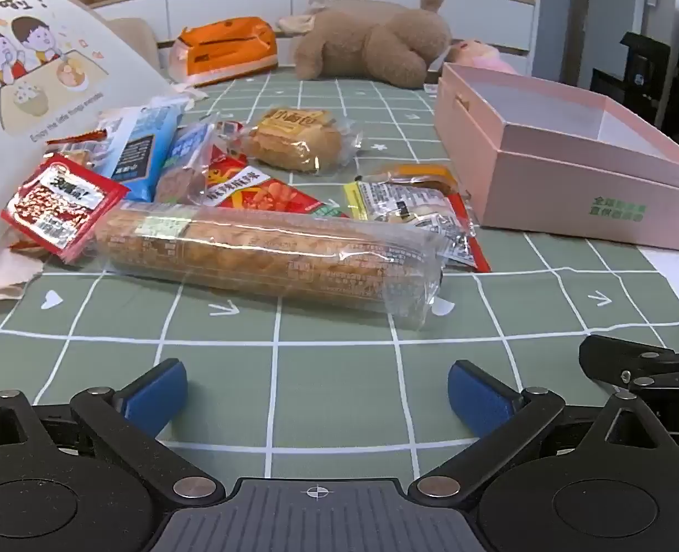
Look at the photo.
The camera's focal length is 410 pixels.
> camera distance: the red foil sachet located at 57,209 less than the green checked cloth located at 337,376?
No
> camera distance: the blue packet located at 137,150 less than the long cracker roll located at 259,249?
No
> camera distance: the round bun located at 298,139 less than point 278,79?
Yes
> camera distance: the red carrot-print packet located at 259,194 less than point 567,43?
Yes
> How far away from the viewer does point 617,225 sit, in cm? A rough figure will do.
Roughly 24 cm.
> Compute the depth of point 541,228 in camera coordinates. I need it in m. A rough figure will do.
Estimated at 0.24 m.
